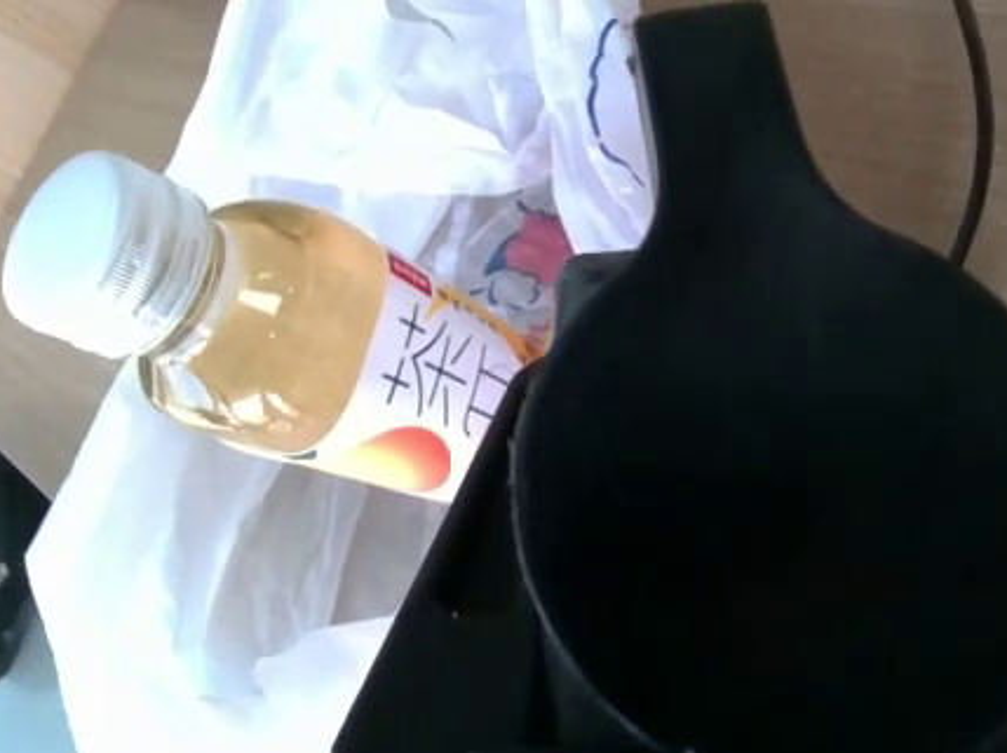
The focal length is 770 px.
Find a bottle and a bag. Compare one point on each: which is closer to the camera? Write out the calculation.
Bottle: at (292, 329), depth ≈ 18.0 cm
Bag: at (221, 613), depth ≈ 33.2 cm
Depths: 18.0 < 33.2
Answer: bottle
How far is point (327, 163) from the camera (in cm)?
30.2
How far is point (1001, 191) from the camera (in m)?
0.257
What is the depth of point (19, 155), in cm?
56.9
